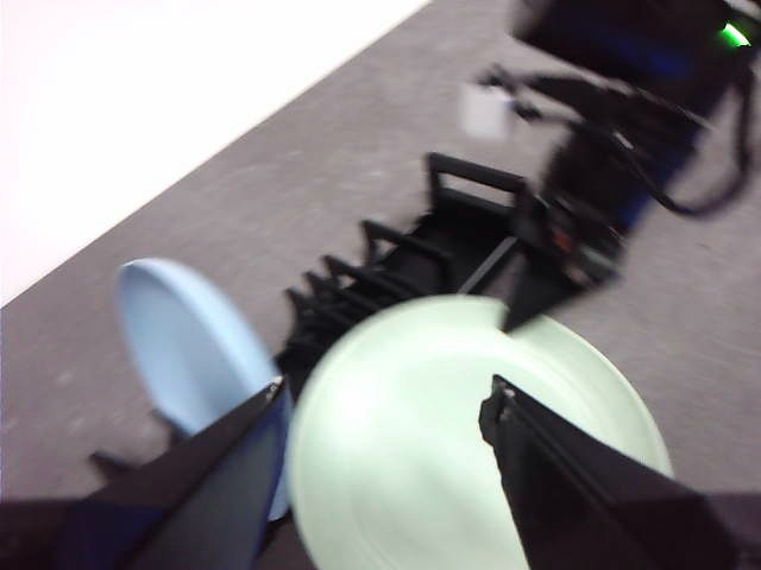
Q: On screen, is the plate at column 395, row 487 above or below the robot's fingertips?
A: Below.
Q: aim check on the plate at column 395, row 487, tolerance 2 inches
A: No.
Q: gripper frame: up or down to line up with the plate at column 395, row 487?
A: Down.
